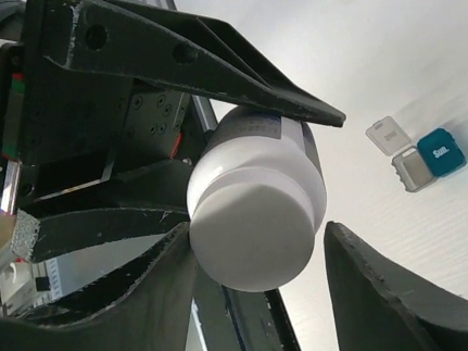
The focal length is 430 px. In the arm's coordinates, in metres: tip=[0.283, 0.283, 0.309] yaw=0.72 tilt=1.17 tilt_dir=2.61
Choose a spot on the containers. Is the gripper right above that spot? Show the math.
Containers: at (428, 160)
Going straight down, the gripper lands at: (261, 230)
Gap right in the picture ≈ -0.018 m, after correcting for the viewing angle (in raw pixels, the point is right of the landing spot)
Gap up in the picture ≈ 0.077 m
Picture right, in the arm's axes = (cos(yaw), sin(yaw)) = (cos(0.72), sin(0.72)) = (0.752, 0.659)
Picture up, in the arm's axes = (-sin(yaw), cos(yaw)) = (-0.659, 0.752)
Move = gap right · picture right + gap up · picture up = -0.018 · (0.752, 0.659) + 0.077 · (-0.659, 0.752) = (-0.064, 0.046) m
New position = tip + move = (0.283, 0.283) + (-0.064, 0.046) = (0.219, 0.329) m
Length of the move = √((-0.064)² + 0.046²) = 0.079 m
Lined up (within 0.02 m)? 0.079 ≥ 0.02, so no
